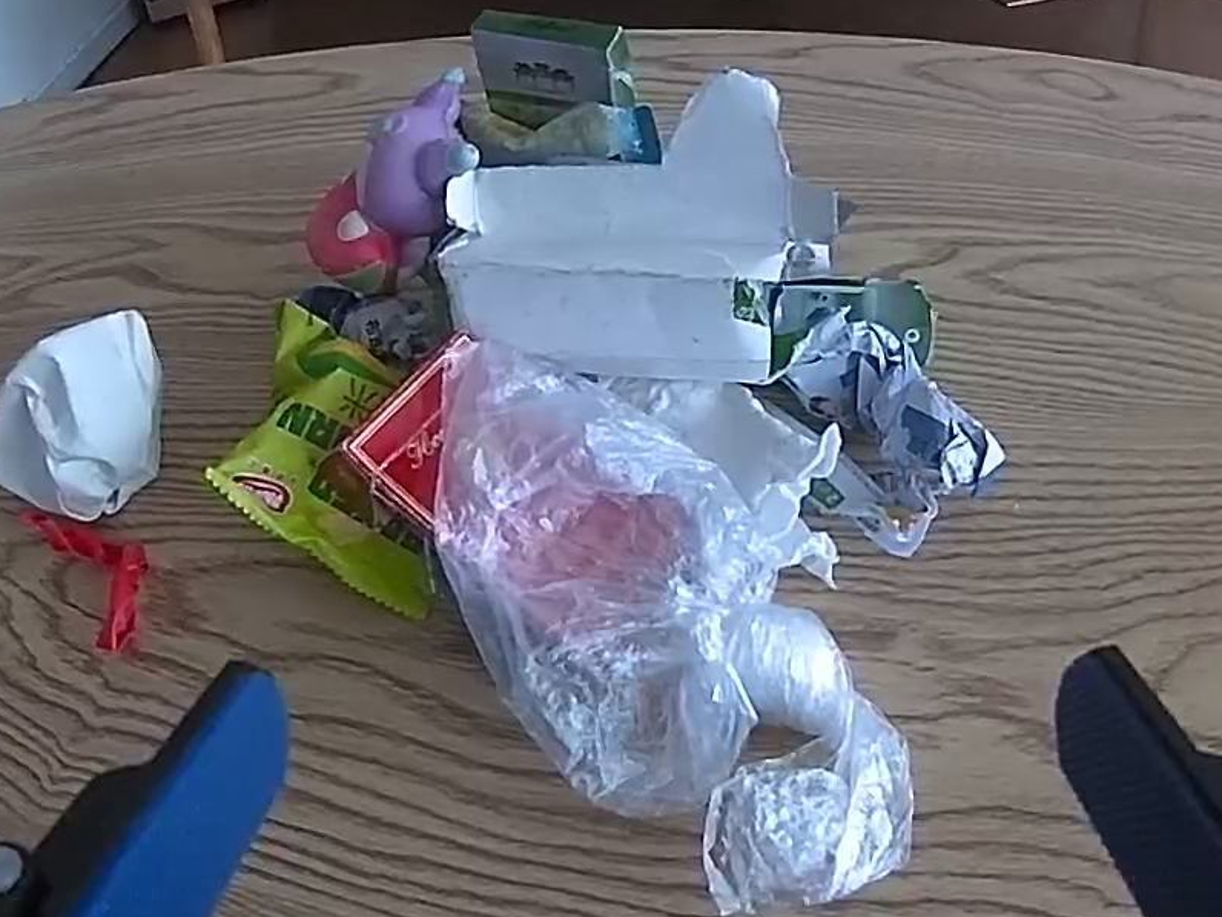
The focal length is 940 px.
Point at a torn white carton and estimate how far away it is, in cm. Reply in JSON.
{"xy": [620, 271], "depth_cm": 25.9}
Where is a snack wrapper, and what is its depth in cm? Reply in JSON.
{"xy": [287, 478], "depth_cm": 24.7}
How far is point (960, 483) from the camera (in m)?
0.27
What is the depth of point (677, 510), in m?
0.24
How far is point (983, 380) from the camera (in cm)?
32.6
